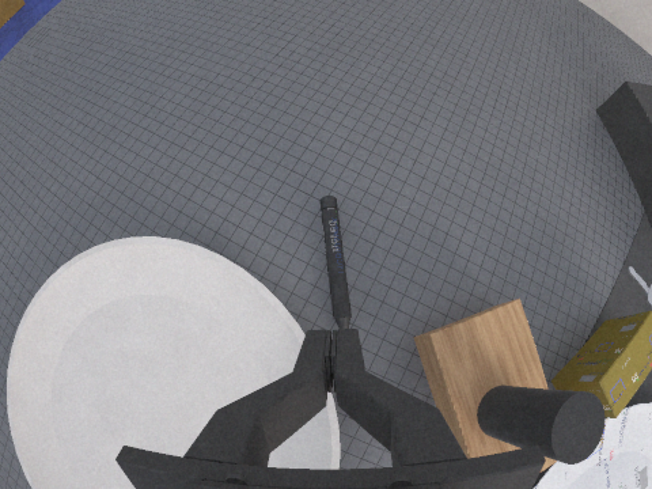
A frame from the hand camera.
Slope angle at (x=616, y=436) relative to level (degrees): 18
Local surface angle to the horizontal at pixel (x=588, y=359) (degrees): 90
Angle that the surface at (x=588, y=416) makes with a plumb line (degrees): 90
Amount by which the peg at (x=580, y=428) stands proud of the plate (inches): 2.6
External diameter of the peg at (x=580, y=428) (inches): 1.2
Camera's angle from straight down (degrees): 18
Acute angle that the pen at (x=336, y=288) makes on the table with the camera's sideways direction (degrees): 84
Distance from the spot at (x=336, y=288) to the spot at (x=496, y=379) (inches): 4.1
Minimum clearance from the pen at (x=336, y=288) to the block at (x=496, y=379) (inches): 1.6
